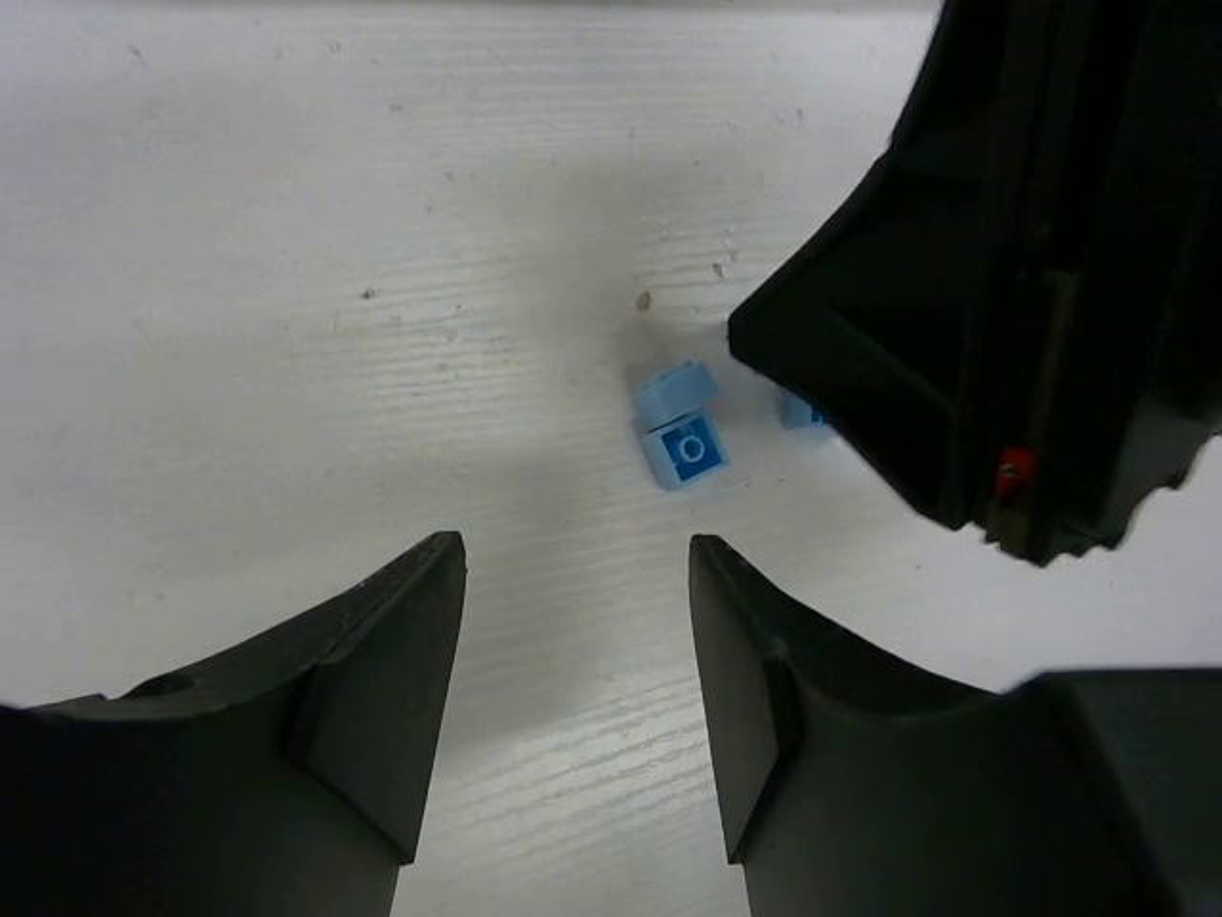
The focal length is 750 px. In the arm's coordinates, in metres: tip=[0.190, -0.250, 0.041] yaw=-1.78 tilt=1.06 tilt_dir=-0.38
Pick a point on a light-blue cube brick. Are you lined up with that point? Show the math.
Light-blue cube brick: pixel (676, 392)
Going straight down, the gripper lands at: (547, 556)
Gap right in the image ≈ 0.028 m
Gap up in the image ≈ 0.040 m
Image right, in the arm's axes = (cos(yaw), sin(yaw)) = (cos(-1.78), sin(-1.78)) = (-0.208, -0.978)
Image up, in the arm's axes = (-sin(yaw), cos(yaw)) = (0.978, -0.208)
Move = gap right × image right + gap up × image up = 0.028 × (-0.208, -0.978) + 0.040 × (0.978, -0.208) = (0.033, -0.036) m
Goal = tip + move = (0.190, -0.250) + (0.033, -0.036) = (0.223, -0.286) m
Distance to move = √(0.033² + (-0.036)²) = 0.049 m
Lined up (within 0.02 m)? 0.049 ≥ 0.02, so no
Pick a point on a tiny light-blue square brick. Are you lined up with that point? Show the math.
Tiny light-blue square brick: pixel (684, 453)
Going straight down, the gripper lands at: (547, 556)
Gap right in the image ≈ 0.031 m
Gap up in the image ≈ 0.025 m
Image right, in the arm's axes = (cos(yaw), sin(yaw)) = (cos(-1.78), sin(-1.78)) = (-0.208, -0.978)
Image up, in the arm's axes = (-sin(yaw), cos(yaw)) = (0.978, -0.208)
Move = gap right × image right + gap up × image up = 0.031 × (-0.208, -0.978) + 0.025 × (0.978, -0.208) = (0.018, -0.036) m
Goal = tip + move = (0.190, -0.250) + (0.018, -0.036) = (0.208, -0.286) m
Distance to move = √(0.018² + (-0.036)²) = 0.040 m
Lined up (within 0.02 m)? 0.040 ≥ 0.02, so no
